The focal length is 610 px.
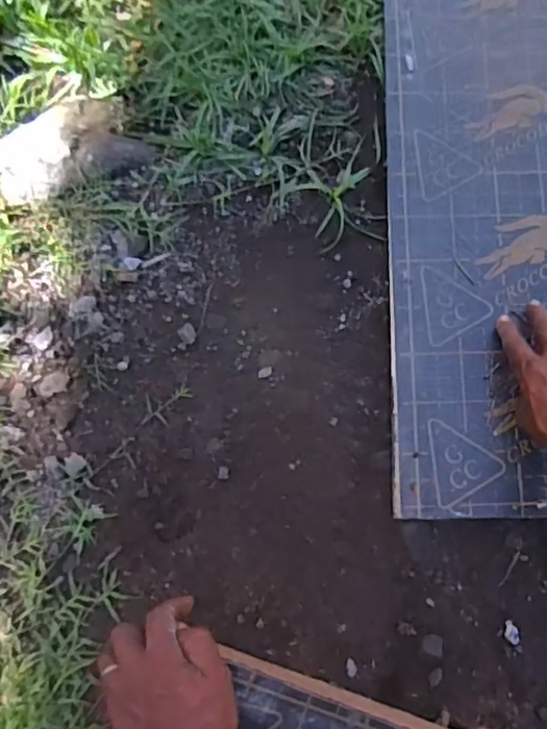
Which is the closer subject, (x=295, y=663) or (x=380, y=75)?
(x=295, y=663)

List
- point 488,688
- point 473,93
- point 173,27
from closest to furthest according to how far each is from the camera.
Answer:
point 488,688 < point 473,93 < point 173,27

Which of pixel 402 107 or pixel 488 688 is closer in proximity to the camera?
pixel 488 688

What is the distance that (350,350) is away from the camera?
2.251ft

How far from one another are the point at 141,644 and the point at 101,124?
58.9 cm

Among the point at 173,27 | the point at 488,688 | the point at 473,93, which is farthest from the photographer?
the point at 173,27

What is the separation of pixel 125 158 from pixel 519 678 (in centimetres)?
72.6

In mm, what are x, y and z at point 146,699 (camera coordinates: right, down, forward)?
(-99, 278, 519)

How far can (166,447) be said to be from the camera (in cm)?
66.5

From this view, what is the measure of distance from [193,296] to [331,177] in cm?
21.8

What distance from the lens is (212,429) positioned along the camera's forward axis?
66.5cm

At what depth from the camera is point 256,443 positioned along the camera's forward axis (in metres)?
0.653

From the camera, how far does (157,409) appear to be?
0.679 meters

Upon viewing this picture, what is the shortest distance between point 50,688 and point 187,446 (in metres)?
0.260

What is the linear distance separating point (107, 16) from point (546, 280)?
65.6 cm

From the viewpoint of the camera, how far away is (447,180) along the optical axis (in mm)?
707

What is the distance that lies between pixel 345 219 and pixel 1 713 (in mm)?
614

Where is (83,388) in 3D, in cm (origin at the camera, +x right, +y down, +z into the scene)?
(-19.1, 2.8, 69.4)

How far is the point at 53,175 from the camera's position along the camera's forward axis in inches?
28.36

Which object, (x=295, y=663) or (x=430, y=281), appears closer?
(x=295, y=663)

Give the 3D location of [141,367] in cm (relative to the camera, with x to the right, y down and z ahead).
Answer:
(-13.3, 0.5, 69.6)

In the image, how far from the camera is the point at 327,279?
0.706 meters

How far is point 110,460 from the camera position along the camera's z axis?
671 mm
